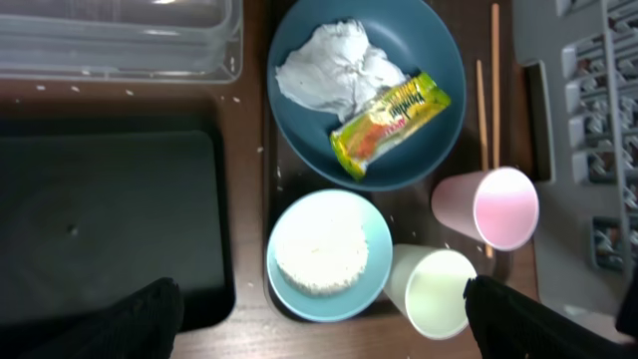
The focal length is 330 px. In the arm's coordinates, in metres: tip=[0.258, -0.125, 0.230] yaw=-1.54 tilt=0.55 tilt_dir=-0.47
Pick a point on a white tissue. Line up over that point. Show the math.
White tissue: pixel (333, 74)
Where the gripper would land: (251, 218)
Error right in the image ~ 0.074 m
Error up in the image ~ 0.144 m
Image right, in the arm's axes = (cos(yaw), sin(yaw)) = (cos(-1.54), sin(-1.54)) = (0.031, -1.000)
Image up, in the arm's axes = (-sin(yaw), cos(yaw)) = (1.000, 0.031)
Move = error right * image right + error up * image up = 0.074 * (0.031, -1.000) + 0.144 * (1.000, 0.031) = (0.146, -0.070) m
Target = tip + move = (0.258, -0.125) + (0.146, -0.070) = (0.404, -0.195) m
Length of the move = sqrt(0.146**2 + (-0.070)**2) = 0.162 m
Lined up already (within 0.02 m)? 0.162 >= 0.02, so no
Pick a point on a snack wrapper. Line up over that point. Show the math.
Snack wrapper: pixel (404, 109)
Where the gripper would land: (251, 218)
Error right in the image ~ 0.154 m
Error up in the image ~ 0.115 m
Image right, in the arm's axes = (cos(yaw), sin(yaw)) = (cos(-1.54), sin(-1.54)) = (0.031, -1.000)
Image up, in the arm's axes = (-sin(yaw), cos(yaw)) = (1.000, 0.031)
Move = error right * image right + error up * image up = 0.154 * (0.031, -1.000) + 0.115 * (1.000, 0.031) = (0.120, -0.150) m
Target = tip + move = (0.258, -0.125) + (0.120, -0.150) = (0.378, -0.275) m
Length of the move = sqrt(0.120**2 + (-0.150)**2) = 0.192 m
Lined up already (within 0.02 m)? 0.192 >= 0.02, so no
